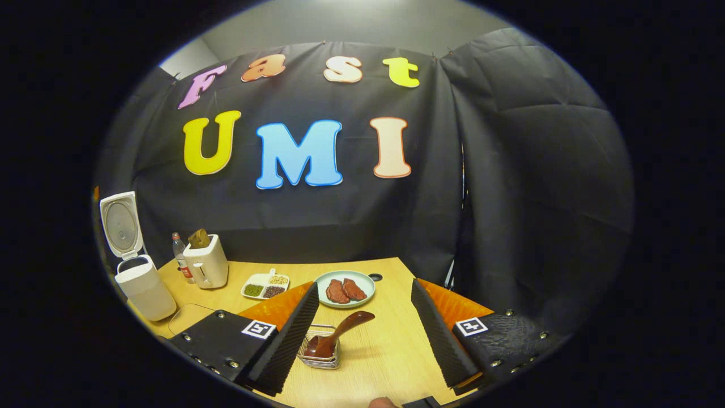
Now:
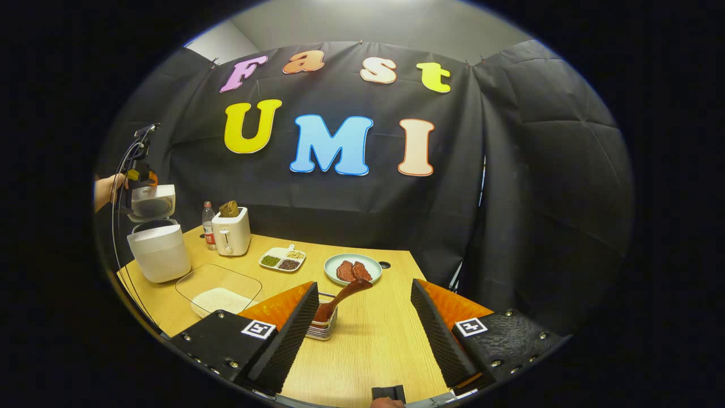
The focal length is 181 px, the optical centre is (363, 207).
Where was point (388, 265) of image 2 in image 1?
[380, 276]
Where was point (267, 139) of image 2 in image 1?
[229, 156]
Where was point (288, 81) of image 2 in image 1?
[247, 90]
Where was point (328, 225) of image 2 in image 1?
[307, 242]
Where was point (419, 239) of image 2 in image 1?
[406, 243]
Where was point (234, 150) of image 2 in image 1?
[196, 172]
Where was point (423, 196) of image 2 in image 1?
[404, 199]
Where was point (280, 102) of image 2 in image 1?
[239, 113]
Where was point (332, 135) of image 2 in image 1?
[298, 143]
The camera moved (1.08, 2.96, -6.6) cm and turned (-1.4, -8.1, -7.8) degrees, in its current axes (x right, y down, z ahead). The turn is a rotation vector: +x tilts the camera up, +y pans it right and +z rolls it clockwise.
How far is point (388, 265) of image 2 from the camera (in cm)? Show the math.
Same point in image 1: (380, 276)
Lens distortion: too large to triangulate
Depth by eye ≈ 67.1 cm
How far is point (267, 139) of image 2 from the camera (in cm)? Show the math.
Same point in image 1: (229, 156)
Lens distortion: too large to triangulate
Depth by eye ≈ 73.4 cm
